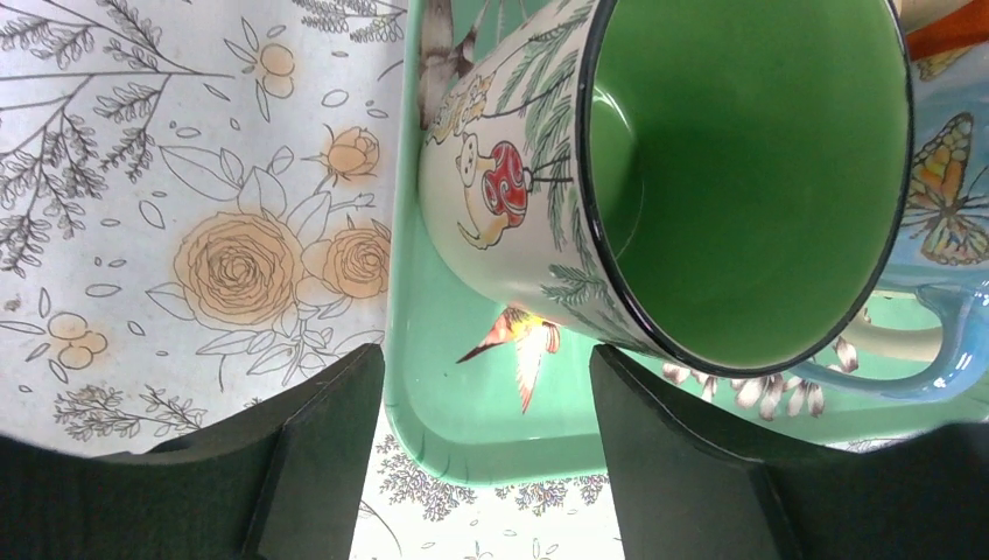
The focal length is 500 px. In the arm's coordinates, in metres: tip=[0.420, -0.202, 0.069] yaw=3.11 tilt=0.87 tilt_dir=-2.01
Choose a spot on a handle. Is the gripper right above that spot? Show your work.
Handle: pixel (959, 306)
Where the gripper would land: (435, 322)
Gap right in the picture ≈ 0.145 m
Gap up in the picture ≈ 0.012 m
Picture right, in the arm's axes = (cos(yaw), sin(yaw)) = (cos(3.11), sin(3.11)) = (-1.000, 0.032)
Picture up, in the arm's axes = (-sin(yaw), cos(yaw)) = (-0.032, -1.000)
Move = gap right × picture right + gap up × picture up = 0.145 × (-1.000, 0.032) + 0.012 × (-0.032, -1.000) = (-0.145, -0.007) m
Target = tip + move = (0.420, -0.202) + (-0.145, -0.007) = (0.275, -0.209) m
Distance to move = √((-0.145)² + (-0.007)²) = 0.145 m
Lined up (within 0.02 m)? 0.145 ≥ 0.02, so no
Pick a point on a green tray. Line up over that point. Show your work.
Green tray: pixel (478, 443)
Where the gripper would land: (435, 322)
Gap right in the picture ≈ 0.019 m
Gap up in the picture ≈ -0.051 m
Picture right, in the arm's axes = (cos(yaw), sin(yaw)) = (cos(3.11), sin(3.11)) = (-1.000, 0.032)
Picture up, in the arm's axes = (-sin(yaw), cos(yaw)) = (-0.032, -1.000)
Move = gap right × picture right + gap up × picture up = 0.019 × (-1.000, 0.032) + (-0.051) × (-0.032, -1.000) = (-0.017, 0.052) m
Target = tip + move = (0.420, -0.202) + (-0.017, 0.052) = (0.403, -0.150) m
Distance to move = √((-0.017)² + 0.052²) = 0.055 m
Lined up to begin with (within 0.02 m)? 0.055 ≥ 0.02, so no
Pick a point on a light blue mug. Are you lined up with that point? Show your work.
Light blue mug: pixel (935, 273)
Where the gripper would land: (435, 322)
Gap right in the picture ≈ 0.139 m
Gap up in the picture ≈ 0.022 m
Picture right, in the arm's axes = (cos(yaw), sin(yaw)) = (cos(3.11), sin(3.11)) = (-1.000, 0.032)
Picture up, in the arm's axes = (-sin(yaw), cos(yaw)) = (-0.032, -1.000)
Move = gap right × picture right + gap up × picture up = 0.139 × (-1.000, 0.032) + 0.022 × (-0.032, -1.000) = (-0.140, -0.018) m
Target = tip + move = (0.420, -0.202) + (-0.140, -0.018) = (0.280, -0.220) m
Distance to move = √((-0.140)² + (-0.018)²) = 0.141 m
Lined up (within 0.02 m)? 0.141 ≥ 0.02, so no
